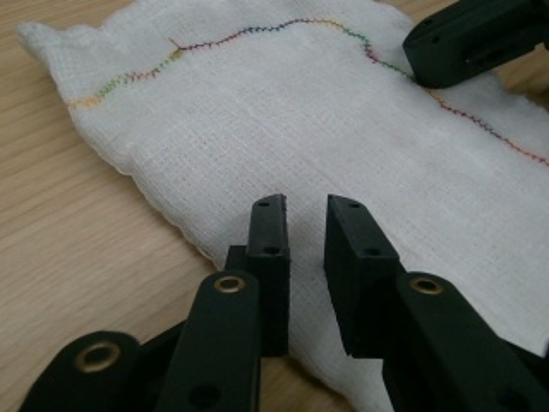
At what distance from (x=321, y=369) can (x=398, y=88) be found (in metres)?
0.113

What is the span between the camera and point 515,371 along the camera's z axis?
1.96 inches

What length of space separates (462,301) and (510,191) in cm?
7.8

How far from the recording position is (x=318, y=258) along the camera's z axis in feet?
0.320

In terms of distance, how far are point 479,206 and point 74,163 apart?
13.1cm

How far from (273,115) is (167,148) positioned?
0.037 metres

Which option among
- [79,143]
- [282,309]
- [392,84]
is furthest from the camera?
[392,84]

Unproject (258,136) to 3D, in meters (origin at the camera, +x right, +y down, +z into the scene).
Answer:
(-0.005, -0.021, 0.112)

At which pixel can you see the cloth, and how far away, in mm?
(292, 129), 119 mm

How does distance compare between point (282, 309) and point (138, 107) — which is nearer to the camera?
point (282, 309)

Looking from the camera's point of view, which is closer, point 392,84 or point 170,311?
point 170,311

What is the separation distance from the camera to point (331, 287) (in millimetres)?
88

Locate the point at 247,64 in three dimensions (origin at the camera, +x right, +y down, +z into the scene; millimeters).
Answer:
(-10, -51, 135)

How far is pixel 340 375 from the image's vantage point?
0.284 feet

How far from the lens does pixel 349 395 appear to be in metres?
0.086

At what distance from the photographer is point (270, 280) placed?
0.238 feet

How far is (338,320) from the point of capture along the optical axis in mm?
83

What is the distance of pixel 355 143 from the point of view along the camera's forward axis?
123 millimetres
